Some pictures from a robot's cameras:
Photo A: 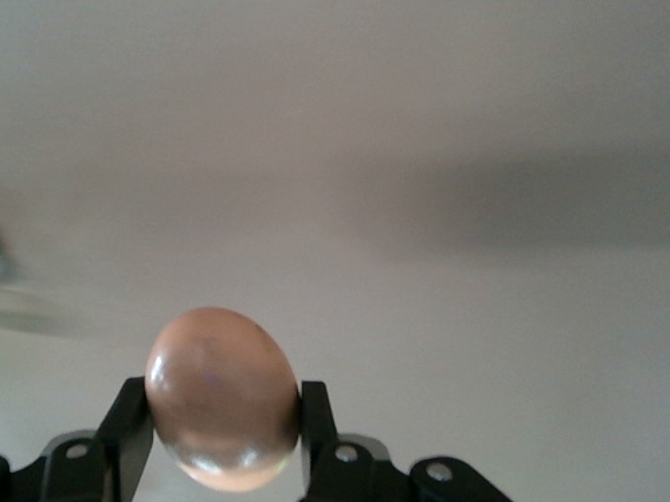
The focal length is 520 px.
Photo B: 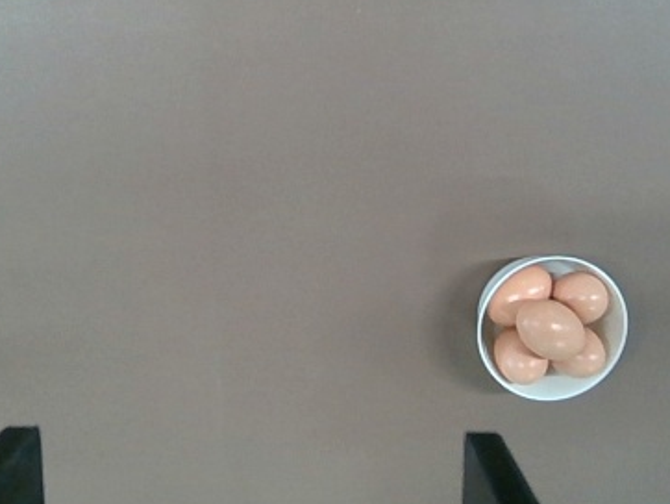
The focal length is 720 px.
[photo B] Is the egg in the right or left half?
right
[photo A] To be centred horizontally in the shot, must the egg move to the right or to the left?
right
